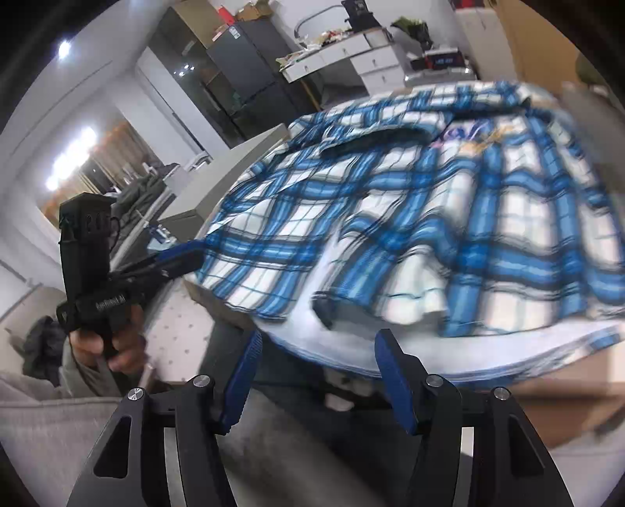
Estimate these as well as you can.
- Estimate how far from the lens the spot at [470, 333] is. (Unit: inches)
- 4.3 in
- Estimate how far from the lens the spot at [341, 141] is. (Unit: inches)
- 12.4 in
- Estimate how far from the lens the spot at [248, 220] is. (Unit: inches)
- 11.7 in
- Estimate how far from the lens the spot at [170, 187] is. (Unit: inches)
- 43.5 in
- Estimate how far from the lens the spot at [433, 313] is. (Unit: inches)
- 4.8 in
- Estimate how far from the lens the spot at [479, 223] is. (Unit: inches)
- 5.7 in
